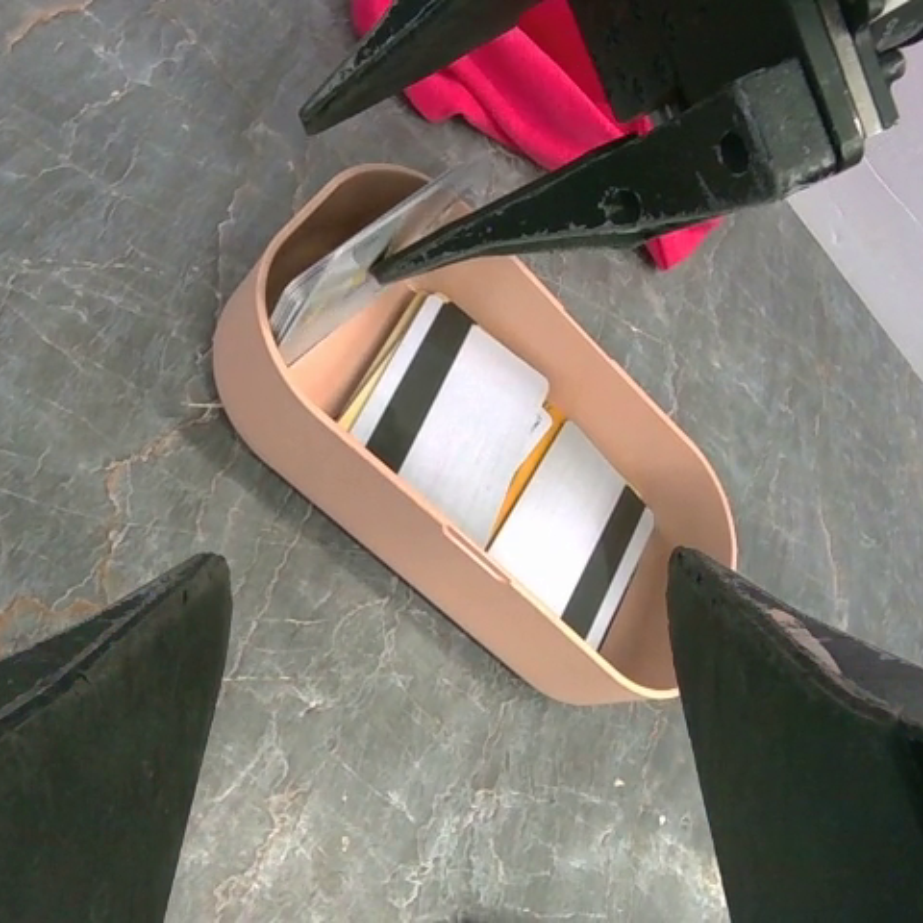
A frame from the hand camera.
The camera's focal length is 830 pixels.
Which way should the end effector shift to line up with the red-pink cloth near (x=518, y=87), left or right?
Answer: Right
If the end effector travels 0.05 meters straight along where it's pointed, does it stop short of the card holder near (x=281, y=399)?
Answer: Yep
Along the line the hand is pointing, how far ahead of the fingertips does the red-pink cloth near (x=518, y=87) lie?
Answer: Approximately 25.0 centimeters
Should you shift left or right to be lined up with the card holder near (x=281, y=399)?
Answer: Left
